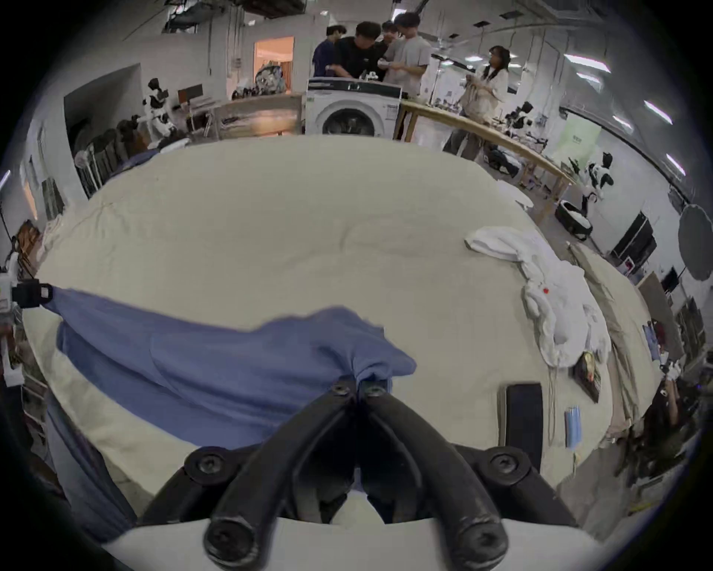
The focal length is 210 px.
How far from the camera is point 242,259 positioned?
29.5 centimetres

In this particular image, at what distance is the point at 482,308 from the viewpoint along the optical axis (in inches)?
11.25

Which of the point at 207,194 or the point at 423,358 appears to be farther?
the point at 207,194

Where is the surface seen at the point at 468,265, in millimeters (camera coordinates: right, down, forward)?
(196, -34, 337)

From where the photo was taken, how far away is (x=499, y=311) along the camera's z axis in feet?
0.937

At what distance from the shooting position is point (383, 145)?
711mm

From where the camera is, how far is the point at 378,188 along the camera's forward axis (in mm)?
460

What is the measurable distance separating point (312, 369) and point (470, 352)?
202mm

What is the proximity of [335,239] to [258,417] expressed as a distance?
0.898ft

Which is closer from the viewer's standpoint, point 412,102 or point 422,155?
point 422,155

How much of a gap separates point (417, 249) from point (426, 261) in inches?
1.07

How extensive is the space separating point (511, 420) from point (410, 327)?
18.6cm

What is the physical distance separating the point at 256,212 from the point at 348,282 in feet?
0.783

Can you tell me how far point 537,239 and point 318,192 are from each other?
1.910 ft

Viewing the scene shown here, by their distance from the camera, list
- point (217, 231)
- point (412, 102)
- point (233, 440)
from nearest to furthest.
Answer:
point (233, 440) < point (217, 231) < point (412, 102)

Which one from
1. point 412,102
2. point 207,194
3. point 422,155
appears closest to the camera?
point 207,194

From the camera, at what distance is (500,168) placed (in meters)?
2.859

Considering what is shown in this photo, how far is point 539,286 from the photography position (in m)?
0.299

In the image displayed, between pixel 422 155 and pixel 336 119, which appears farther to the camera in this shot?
pixel 336 119

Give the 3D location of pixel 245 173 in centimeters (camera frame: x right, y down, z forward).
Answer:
(-30.1, -30.5, 47.0)

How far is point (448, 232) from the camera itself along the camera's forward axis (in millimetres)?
388

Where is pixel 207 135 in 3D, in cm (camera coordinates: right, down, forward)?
(-301.7, -303.4, 283.4)

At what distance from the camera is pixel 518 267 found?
356mm
